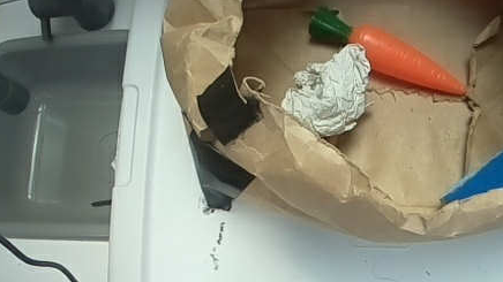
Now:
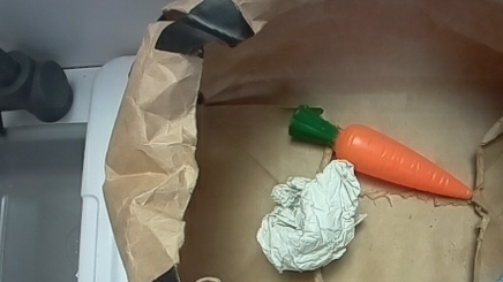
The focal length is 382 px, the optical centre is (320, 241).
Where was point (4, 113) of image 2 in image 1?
[52, 20]
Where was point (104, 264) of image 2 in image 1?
[141, 144]
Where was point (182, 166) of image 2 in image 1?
[230, 16]
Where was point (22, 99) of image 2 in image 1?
[74, 1]
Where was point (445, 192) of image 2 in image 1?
[442, 87]
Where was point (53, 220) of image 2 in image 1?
[87, 126]
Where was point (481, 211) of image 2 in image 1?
[473, 105]
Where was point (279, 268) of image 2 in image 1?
hidden
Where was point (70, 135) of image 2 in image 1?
[112, 40]
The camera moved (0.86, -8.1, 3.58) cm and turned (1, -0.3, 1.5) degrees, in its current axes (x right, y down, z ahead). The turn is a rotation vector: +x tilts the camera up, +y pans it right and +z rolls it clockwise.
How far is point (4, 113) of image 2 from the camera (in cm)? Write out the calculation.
Same point in image 1: (52, 20)
Lens distortion: too large to triangulate
Depth ≈ 27.5 cm
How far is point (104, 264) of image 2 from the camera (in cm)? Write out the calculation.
Same point in image 1: (141, 144)
Lens distortion: too large to triangulate
Depth ≈ 25.0 cm
